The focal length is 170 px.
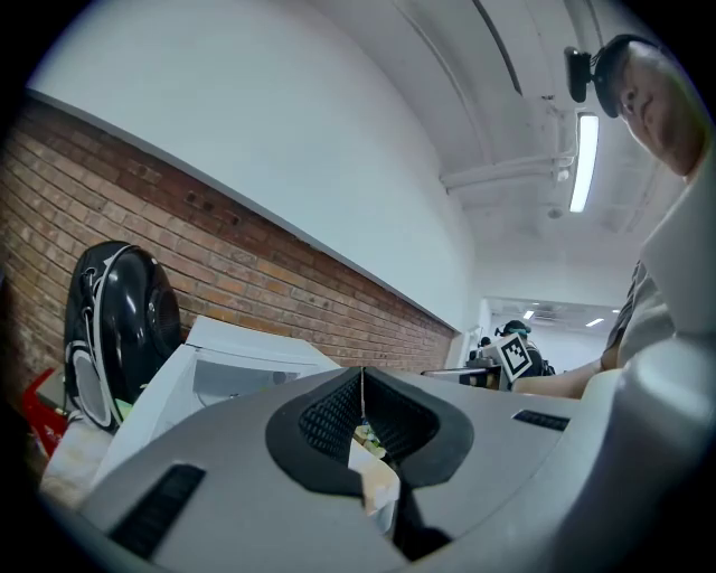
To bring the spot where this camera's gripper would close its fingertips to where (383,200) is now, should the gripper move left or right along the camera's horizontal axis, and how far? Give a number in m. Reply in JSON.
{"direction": "right", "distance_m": 0.124}

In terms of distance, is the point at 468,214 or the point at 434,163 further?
the point at 468,214

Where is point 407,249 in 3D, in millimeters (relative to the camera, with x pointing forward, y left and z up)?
(1072, -317, 243)

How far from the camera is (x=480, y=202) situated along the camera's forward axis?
5.968ft

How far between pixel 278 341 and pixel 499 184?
2.122 meters

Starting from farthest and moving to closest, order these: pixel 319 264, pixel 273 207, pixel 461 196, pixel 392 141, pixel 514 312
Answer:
pixel 514 312
pixel 461 196
pixel 392 141
pixel 319 264
pixel 273 207

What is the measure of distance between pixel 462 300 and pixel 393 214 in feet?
6.131

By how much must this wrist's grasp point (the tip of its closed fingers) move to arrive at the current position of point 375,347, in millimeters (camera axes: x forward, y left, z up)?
(1010, -101, -371)

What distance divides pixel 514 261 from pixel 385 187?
8.874 feet

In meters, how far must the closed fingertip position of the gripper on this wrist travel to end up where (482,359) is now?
0.249

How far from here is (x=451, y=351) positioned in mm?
2390

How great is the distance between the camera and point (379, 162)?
83.5 centimetres

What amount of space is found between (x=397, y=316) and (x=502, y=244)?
2.598 metres

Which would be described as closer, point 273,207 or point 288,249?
point 273,207

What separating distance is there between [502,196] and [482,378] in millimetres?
2433

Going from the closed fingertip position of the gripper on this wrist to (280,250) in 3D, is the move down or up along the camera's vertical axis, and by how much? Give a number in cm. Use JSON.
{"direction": "up", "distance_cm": 20.2}

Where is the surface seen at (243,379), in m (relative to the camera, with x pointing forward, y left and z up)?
(0.502, 0.426, -0.346)

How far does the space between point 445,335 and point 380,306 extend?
160.6 cm

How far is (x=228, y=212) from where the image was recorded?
0.497 meters

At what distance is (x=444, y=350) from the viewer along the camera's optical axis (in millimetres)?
2259

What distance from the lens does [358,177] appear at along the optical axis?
2.424ft

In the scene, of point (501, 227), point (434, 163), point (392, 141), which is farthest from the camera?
point (501, 227)

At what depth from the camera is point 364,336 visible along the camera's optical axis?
3.400 feet

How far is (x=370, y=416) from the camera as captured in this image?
0.089 metres

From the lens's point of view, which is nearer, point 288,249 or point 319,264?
point 288,249

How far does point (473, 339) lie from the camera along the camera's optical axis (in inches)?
113.83

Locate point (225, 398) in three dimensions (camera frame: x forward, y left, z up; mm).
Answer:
(371, 401, -340)
